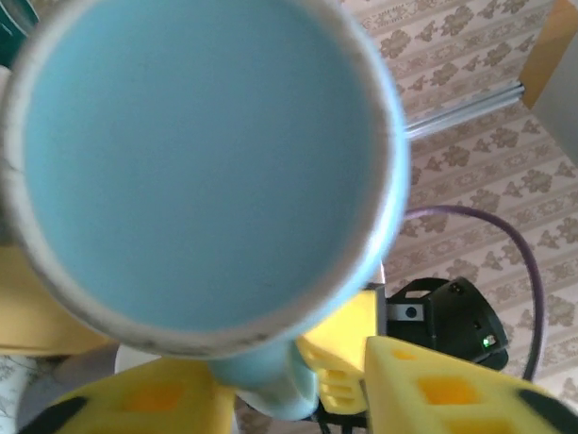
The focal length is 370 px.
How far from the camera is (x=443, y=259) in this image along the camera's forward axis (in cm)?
83.1

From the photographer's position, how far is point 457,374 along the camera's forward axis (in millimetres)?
70

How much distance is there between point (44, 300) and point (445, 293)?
355 millimetres

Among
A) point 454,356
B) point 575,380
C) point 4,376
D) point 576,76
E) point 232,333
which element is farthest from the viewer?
point 576,76

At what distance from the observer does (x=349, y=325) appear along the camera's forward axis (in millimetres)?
129

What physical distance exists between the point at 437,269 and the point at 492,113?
44.8cm

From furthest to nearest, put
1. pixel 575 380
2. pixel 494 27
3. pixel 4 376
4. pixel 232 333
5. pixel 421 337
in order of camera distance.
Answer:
pixel 494 27 > pixel 575 380 > pixel 4 376 > pixel 421 337 > pixel 232 333

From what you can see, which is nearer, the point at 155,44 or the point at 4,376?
the point at 155,44

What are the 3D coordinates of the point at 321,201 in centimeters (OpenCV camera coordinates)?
(0.4, -0.2, 5.1)

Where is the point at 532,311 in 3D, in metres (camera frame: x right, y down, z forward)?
(0.514, 0.200, 0.760)

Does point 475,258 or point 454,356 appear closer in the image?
point 454,356

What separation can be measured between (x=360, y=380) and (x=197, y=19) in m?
0.125

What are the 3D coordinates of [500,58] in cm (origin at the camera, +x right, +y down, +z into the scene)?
(48.8, -36.7, 83.6)

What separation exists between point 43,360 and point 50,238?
35.1 cm

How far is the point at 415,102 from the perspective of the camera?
2.924 feet

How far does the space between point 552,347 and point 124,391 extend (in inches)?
35.28

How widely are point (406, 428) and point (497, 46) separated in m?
0.961

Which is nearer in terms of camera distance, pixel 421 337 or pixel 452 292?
pixel 421 337

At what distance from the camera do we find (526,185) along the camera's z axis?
0.859 metres

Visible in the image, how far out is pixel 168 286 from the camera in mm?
51

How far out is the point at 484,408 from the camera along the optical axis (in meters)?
0.058

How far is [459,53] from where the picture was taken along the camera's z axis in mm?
792

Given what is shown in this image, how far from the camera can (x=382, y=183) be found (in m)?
0.049
